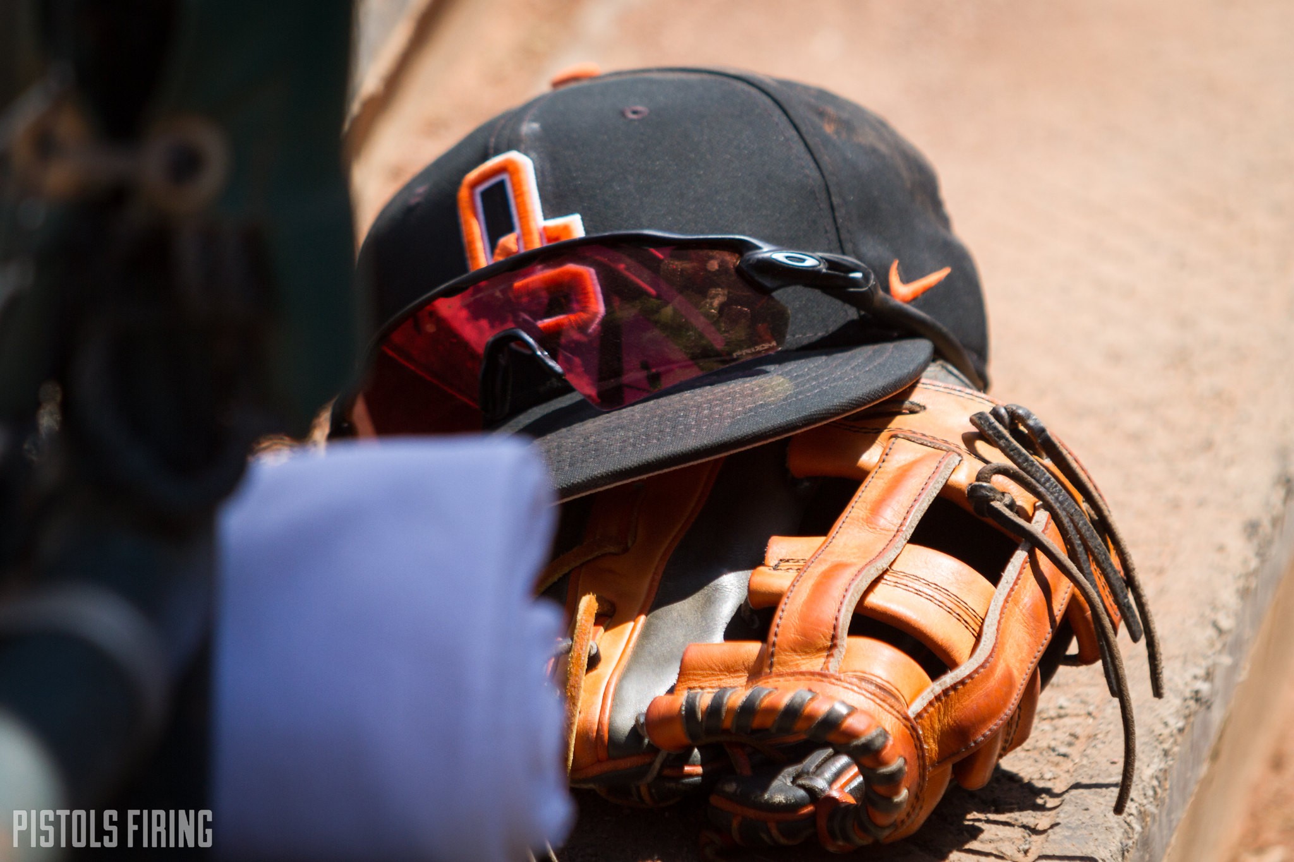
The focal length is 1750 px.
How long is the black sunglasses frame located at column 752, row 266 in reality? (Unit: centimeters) 16.4 centimetres
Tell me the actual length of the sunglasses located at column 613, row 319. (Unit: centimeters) 16.5 centimetres
